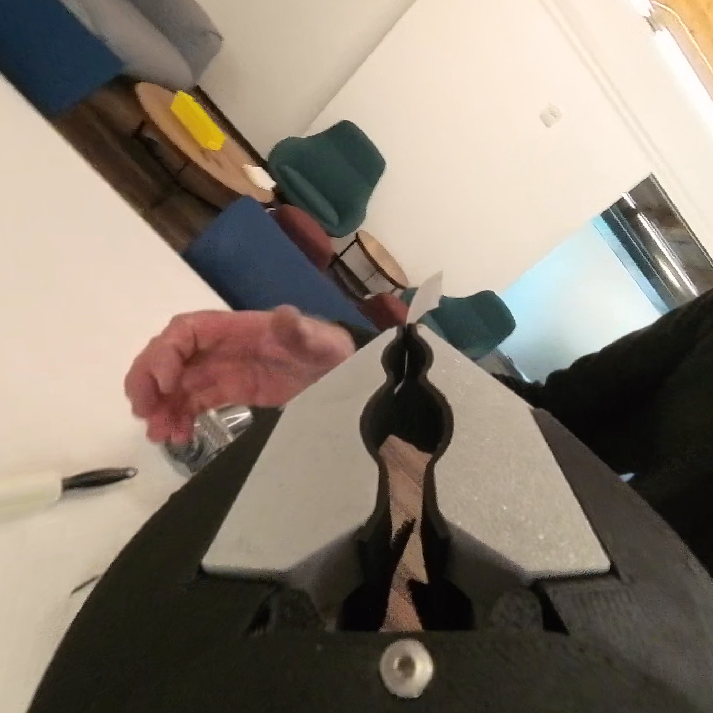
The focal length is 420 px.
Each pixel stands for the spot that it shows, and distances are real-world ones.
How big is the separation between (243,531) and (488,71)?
3.996 meters

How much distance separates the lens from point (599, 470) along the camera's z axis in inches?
2.91

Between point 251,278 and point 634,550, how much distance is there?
38.98 inches

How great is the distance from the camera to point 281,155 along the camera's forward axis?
3130 mm

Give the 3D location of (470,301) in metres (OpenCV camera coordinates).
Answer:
(1.040, -0.482, 3.716)

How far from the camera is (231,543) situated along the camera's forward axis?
6.9 cm

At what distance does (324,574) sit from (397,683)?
0.067ft

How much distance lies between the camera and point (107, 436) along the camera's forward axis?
0.534m

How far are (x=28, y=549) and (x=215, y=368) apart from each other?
27.5 cm

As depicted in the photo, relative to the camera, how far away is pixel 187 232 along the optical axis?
8.116 ft

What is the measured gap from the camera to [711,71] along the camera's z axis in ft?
9.220

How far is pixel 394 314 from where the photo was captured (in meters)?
2.697

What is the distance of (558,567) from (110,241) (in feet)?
2.831

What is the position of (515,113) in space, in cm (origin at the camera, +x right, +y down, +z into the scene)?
(125.6, -189.2, 326.7)

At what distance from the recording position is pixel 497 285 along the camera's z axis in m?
3.684

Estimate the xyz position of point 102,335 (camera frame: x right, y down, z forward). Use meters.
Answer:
(-0.339, -0.025, 0.629)

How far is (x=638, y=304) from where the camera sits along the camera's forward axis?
345.4 centimetres

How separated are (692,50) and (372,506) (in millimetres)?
4226
